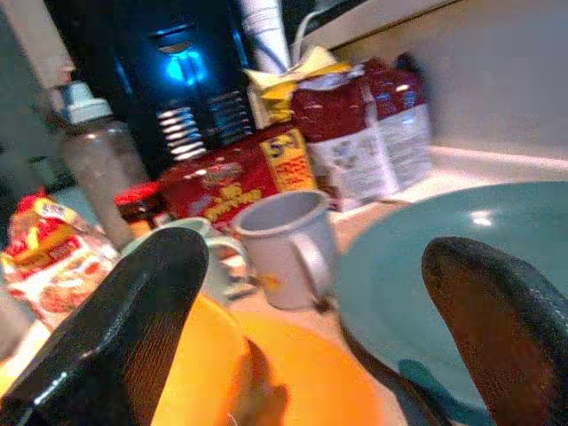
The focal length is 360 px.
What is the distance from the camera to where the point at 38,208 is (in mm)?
390

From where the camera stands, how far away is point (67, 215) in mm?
400

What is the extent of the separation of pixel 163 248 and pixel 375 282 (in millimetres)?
217

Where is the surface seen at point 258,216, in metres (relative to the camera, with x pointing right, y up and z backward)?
(-0.025, -0.003, -0.328)

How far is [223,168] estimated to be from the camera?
416 mm

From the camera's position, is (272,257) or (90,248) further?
(90,248)

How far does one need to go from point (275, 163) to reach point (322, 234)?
6.57 inches

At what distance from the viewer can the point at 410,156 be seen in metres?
0.45

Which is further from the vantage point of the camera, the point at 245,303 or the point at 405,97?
the point at 405,97

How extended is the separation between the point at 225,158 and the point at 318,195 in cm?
15.7

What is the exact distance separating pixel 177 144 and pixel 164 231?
1.736ft

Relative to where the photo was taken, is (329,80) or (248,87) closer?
(329,80)

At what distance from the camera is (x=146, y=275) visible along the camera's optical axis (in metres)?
0.07

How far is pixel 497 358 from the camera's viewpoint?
0.239 ft

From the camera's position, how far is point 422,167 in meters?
0.46

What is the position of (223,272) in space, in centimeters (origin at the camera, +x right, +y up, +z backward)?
(-5.9, -5.4, -33.5)

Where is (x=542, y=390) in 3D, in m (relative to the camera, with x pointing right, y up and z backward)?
(0.043, -0.029, -0.060)

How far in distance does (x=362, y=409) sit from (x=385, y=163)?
1.051 feet

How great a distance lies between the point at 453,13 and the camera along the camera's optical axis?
1.223ft

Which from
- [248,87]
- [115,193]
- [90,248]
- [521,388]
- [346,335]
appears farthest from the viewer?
[248,87]

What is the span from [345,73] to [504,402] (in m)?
0.42

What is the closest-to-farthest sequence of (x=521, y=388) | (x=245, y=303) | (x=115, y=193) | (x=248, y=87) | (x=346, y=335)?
(x=521, y=388) < (x=346, y=335) < (x=245, y=303) < (x=115, y=193) < (x=248, y=87)

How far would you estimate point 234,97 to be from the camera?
2.017 feet
